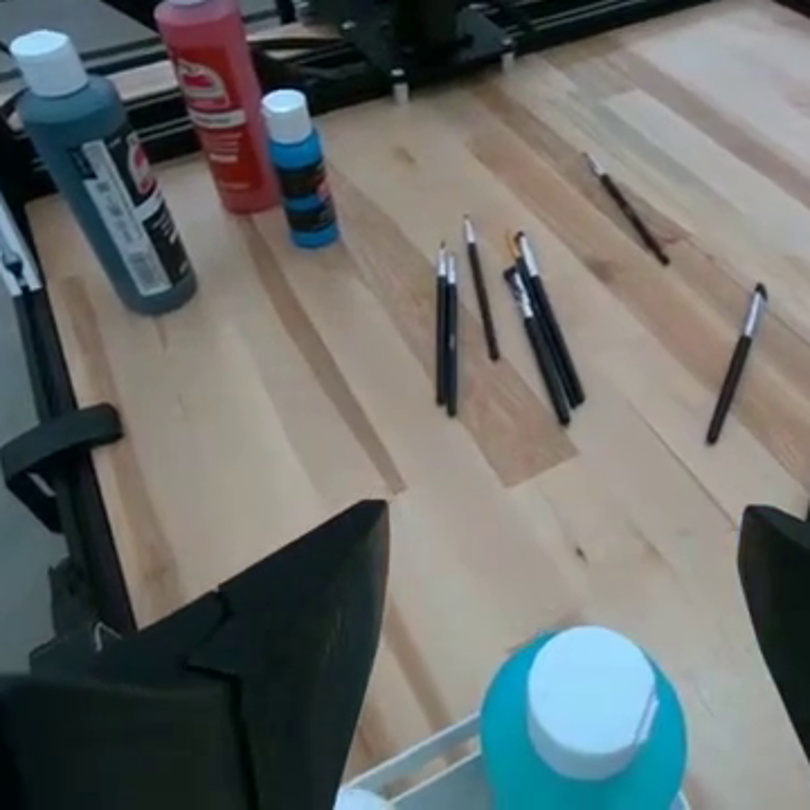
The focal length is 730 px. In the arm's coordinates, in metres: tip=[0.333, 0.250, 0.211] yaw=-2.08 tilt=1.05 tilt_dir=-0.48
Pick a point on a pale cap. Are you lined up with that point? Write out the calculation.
Pale cap: pixel (581, 714)
Spot straight below the gripper: (563, 674)
Offset right in the image ≈ 0.004 m
Offset up in the image ≈ -0.008 m
Image right, in the arm's axes = (cos(yaw), sin(yaw)) = (cos(-2.08), sin(-2.08)) = (-0.487, -0.873)
Image up, in the arm's axes = (-sin(yaw), cos(yaw)) = (0.873, -0.487)
Move = offset right * image right + offset up * image up = 0.004 * (-0.487, -0.873) + (-0.008) * (0.873, -0.487) = (-0.009, 0.000) m
New position = tip + move = (0.333, 0.250) + (-0.009, 0.000) = (0.324, 0.250) m
Distance to move = sqrt((-0.009)^2 + 0.000^2) = 0.009 m
Lined up (within 0.02 m)? 0.009 < 0.02, so yes
